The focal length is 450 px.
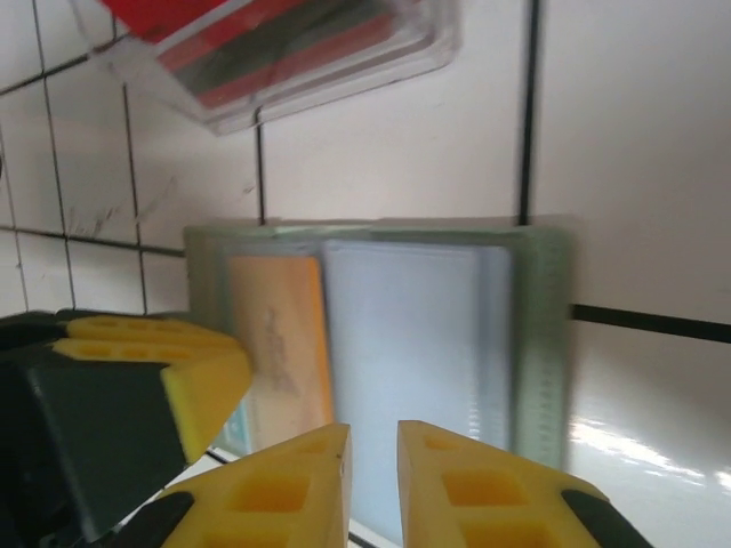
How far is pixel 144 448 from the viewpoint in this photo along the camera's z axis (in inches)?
5.42

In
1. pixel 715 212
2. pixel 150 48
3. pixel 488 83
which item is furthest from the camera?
pixel 150 48

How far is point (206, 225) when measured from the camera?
0.196m

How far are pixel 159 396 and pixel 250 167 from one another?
88mm

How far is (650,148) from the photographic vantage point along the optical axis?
94 millimetres

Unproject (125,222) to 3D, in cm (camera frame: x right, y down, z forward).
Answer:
(-12.9, -3.1, 24.1)

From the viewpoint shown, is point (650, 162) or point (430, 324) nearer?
point (650, 162)

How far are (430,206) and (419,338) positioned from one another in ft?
0.125

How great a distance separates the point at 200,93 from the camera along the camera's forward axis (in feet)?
0.520

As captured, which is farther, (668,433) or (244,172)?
(244,172)

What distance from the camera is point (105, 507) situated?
13.5 centimetres

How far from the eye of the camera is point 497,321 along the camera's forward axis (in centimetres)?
11.7

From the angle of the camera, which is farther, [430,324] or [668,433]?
[430,324]

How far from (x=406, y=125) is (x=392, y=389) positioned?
3.11 inches

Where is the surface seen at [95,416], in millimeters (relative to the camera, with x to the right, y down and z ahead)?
(-78, 40, 129)

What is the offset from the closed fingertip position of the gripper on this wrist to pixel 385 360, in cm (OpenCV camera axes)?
(0.4, -0.9, 4.6)

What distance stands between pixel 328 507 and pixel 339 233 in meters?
0.099

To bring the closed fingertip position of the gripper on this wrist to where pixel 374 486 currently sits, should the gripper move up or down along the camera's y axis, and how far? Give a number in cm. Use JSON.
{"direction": "down", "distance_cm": 3.6}

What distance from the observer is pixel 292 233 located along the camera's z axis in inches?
6.32

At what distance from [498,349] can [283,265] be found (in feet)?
0.257

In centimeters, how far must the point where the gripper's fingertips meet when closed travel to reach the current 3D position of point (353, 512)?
8.3

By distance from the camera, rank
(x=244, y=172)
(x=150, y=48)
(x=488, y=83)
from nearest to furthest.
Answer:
(x=488, y=83) < (x=150, y=48) < (x=244, y=172)

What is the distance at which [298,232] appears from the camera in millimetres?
160

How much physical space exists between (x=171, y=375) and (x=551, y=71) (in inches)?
5.25

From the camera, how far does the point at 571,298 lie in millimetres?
109

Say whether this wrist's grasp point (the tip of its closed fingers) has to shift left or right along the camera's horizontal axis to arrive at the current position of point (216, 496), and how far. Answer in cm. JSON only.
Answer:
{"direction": "left", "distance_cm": 2.3}

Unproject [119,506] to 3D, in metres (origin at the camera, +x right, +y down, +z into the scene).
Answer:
(-0.075, 0.070, 0.136)
